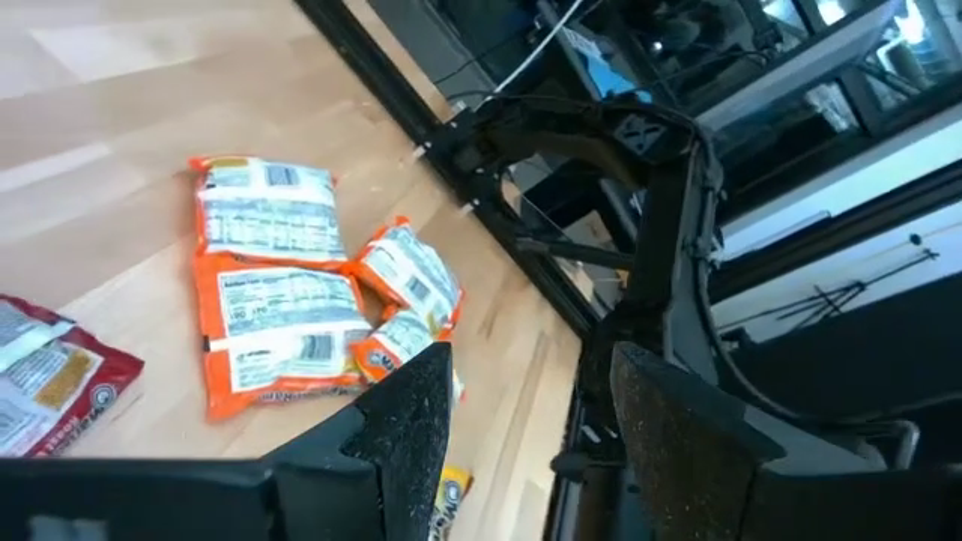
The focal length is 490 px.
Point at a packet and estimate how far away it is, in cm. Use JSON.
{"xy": [281, 317], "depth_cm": 39.2}
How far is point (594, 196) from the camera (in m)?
1.126
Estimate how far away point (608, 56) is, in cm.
131.6
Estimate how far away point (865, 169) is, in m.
2.952
